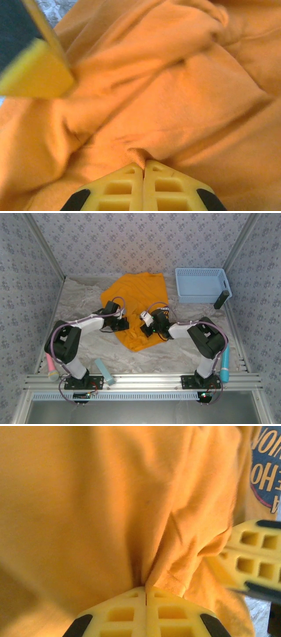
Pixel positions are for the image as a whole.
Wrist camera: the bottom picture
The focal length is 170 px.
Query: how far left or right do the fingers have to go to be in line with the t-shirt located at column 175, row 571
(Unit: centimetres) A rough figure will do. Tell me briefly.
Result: Roughly 2 cm right.
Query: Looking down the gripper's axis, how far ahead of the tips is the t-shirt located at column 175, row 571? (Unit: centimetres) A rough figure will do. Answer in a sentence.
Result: I'd say 2 cm.
